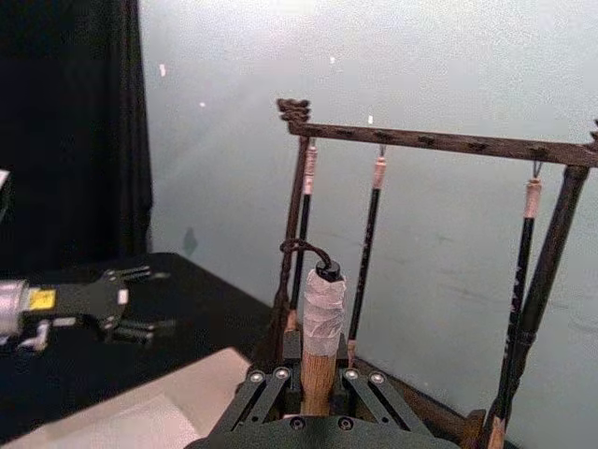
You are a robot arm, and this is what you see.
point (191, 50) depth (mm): 797
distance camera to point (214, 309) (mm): 682
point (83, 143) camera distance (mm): 907
